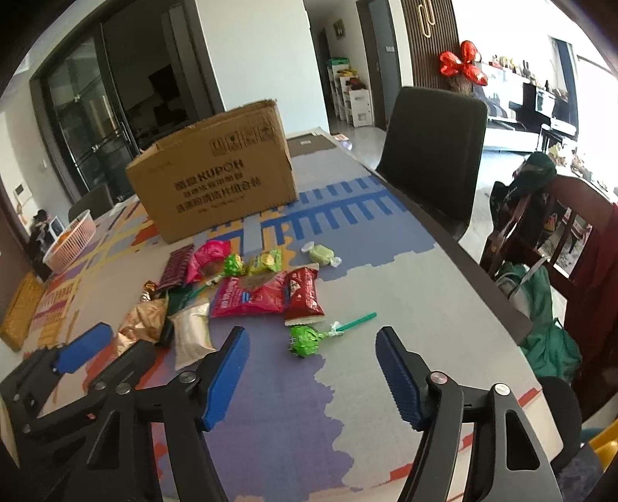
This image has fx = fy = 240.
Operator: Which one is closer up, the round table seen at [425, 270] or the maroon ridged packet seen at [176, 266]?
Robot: round table
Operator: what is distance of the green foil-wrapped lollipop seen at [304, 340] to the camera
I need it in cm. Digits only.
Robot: 17.2
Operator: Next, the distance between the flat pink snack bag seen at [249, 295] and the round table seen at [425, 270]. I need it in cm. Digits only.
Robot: 17.6
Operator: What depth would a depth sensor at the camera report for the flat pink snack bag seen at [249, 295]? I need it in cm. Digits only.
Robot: 22.0
